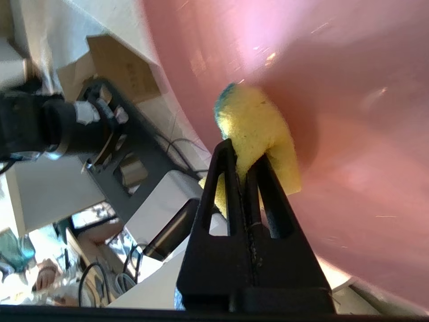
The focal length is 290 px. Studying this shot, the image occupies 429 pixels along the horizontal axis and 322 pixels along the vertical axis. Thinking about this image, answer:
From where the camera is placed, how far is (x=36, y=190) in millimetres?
1543

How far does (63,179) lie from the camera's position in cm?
168.9

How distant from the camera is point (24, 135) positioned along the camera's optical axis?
13.77 inches

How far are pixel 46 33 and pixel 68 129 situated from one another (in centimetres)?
233.3

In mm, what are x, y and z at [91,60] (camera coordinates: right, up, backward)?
(-520, 422, -1209)

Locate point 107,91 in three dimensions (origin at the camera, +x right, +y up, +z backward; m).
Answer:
(-0.172, 0.111, -0.460)

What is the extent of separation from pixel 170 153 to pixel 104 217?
1.715 m

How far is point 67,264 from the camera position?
1.637m

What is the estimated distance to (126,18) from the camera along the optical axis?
1.147ft

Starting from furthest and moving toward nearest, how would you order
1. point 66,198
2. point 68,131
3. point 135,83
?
1. point 66,198
2. point 135,83
3. point 68,131

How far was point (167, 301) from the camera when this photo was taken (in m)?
0.253

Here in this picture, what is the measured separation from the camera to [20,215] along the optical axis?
1306 millimetres

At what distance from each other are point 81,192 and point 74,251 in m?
0.341

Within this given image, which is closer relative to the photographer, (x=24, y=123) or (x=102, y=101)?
(x=24, y=123)

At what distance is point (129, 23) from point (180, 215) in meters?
0.255

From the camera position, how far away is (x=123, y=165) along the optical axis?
461mm

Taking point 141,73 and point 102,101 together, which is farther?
point 141,73

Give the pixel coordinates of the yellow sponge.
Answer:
(255, 121)

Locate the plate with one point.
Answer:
(371, 112)
